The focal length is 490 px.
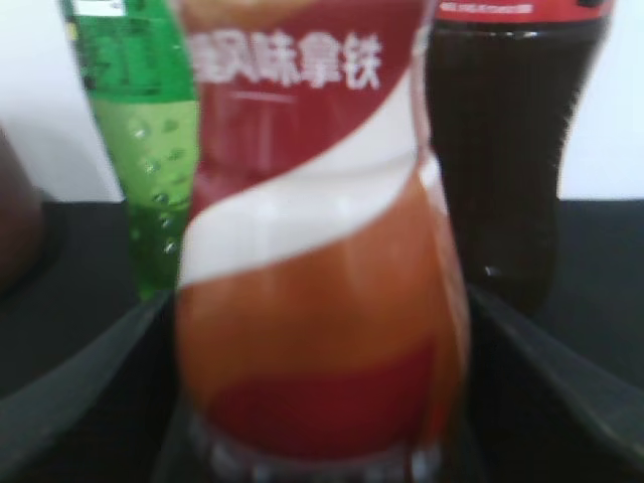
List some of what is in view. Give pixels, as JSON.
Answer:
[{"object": "cola bottle", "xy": [513, 141]}]

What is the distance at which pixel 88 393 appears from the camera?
7.4cm

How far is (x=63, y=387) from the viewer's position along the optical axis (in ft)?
0.244

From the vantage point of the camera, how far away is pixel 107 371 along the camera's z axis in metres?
0.079
